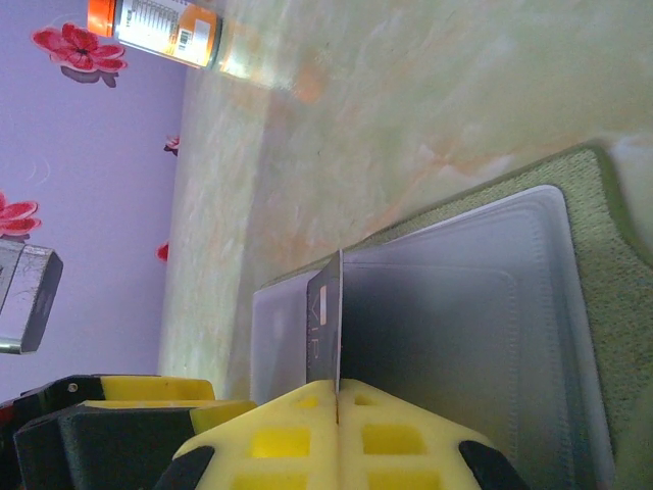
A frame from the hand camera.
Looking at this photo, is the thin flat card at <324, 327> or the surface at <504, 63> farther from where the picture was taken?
The thin flat card at <324, 327>
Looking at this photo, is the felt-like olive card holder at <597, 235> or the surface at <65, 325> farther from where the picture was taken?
The surface at <65, 325>
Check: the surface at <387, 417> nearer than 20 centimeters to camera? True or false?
True
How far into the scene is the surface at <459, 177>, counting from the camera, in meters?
Around 0.10 meters
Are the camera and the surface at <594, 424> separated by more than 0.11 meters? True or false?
False
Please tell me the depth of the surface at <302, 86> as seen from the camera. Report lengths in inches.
Around 7 inches
